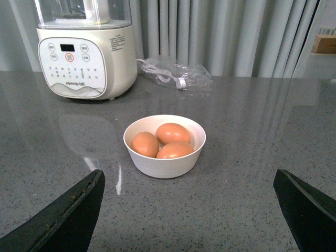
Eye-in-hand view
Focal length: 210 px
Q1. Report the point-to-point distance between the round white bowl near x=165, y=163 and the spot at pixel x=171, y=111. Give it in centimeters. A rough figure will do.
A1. approx. 23 centimetres

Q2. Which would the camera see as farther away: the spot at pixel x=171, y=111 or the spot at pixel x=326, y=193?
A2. the spot at pixel x=171, y=111

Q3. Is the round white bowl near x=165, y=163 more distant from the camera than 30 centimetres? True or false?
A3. false

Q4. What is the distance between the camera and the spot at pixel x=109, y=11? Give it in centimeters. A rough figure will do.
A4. approx. 44 centimetres

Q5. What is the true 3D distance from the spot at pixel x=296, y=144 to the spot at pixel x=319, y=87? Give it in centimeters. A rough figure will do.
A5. approx. 37 centimetres

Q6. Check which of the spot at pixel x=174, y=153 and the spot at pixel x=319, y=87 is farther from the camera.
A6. the spot at pixel x=319, y=87

